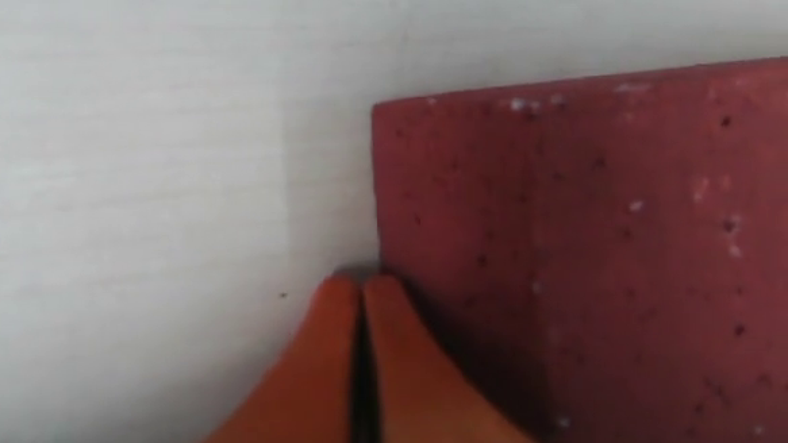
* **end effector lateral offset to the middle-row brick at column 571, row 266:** right: 1.0in
